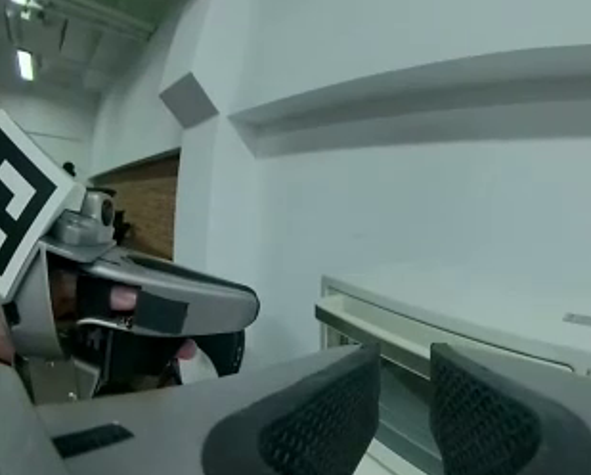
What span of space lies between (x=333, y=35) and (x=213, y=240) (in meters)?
0.880

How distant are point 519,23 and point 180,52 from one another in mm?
1367

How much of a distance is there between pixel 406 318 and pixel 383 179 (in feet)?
2.007

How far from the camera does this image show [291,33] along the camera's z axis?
3.026ft

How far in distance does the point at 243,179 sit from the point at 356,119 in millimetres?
579

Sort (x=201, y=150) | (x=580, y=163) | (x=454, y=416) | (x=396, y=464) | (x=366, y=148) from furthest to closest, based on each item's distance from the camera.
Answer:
1. (x=201, y=150)
2. (x=366, y=148)
3. (x=580, y=163)
4. (x=396, y=464)
5. (x=454, y=416)

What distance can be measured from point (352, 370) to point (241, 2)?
153.3cm

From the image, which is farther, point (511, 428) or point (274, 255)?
point (274, 255)

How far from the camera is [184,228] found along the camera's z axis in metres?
1.397

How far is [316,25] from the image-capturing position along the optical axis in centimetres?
83.0

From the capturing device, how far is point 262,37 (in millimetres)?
1056

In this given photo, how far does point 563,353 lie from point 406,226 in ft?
2.128

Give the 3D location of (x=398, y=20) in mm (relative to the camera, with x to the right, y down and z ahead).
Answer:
(228, -570, 603)

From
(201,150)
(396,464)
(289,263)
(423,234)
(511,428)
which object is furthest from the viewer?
(201,150)

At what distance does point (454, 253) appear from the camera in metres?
0.666

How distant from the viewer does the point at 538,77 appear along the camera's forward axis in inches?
18.01

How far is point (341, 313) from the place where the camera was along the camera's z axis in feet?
1.087

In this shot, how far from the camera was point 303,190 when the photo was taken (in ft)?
3.546

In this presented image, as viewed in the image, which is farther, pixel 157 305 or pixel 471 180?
pixel 471 180

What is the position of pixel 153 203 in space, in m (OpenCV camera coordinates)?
(-1.181, -0.253, 2.477)

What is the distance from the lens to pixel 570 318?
0.174 meters

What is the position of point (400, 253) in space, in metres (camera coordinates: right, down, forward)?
(0.292, 0.050, 0.785)

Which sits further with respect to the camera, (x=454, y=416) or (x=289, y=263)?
(x=289, y=263)
